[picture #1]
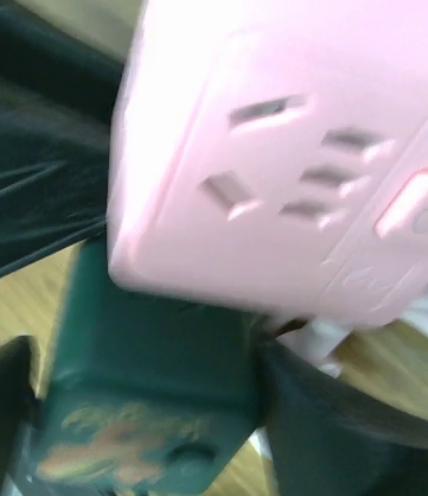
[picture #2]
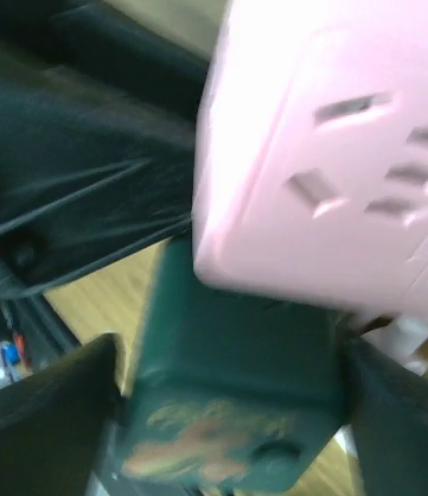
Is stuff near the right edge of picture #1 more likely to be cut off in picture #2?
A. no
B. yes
B

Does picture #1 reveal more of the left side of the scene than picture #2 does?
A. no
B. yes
A

